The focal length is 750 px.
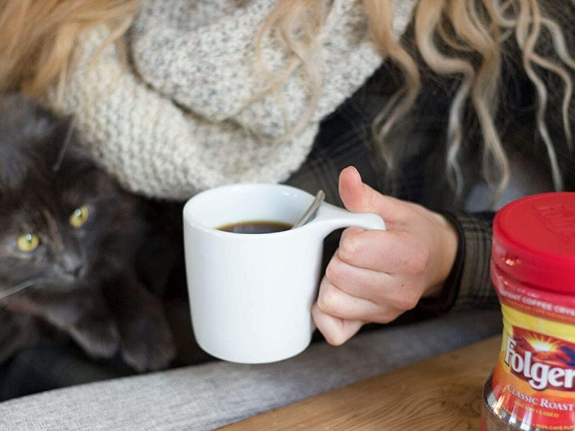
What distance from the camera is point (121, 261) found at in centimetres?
98

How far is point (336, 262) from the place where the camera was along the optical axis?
63 cm

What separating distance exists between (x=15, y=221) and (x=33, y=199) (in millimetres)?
32

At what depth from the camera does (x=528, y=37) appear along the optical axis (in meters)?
0.90

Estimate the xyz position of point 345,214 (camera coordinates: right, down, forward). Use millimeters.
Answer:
(48, 0, 614)

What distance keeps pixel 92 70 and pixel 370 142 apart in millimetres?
360

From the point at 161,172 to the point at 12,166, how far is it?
0.17 meters

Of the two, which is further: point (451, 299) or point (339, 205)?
point (339, 205)

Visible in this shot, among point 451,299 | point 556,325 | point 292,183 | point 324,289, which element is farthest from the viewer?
point 292,183

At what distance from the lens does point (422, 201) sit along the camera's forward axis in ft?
3.41

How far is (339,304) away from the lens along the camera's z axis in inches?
25.5

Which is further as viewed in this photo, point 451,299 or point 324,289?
point 451,299

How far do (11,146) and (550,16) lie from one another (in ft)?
2.19

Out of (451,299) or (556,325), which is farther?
(451,299)

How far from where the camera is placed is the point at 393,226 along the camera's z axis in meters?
0.68

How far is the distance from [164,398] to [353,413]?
0.21 m

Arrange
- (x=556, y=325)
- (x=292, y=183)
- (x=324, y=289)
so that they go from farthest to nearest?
1. (x=292, y=183)
2. (x=324, y=289)
3. (x=556, y=325)

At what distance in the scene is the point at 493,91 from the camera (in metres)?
0.94

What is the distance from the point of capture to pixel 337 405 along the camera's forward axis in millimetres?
662

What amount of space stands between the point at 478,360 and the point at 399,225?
0.52 ft

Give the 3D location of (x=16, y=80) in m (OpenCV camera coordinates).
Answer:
(-0.37, -0.19, 1.07)

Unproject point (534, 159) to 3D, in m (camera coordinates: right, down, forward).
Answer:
(0.33, -0.08, 0.99)

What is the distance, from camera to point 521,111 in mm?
963
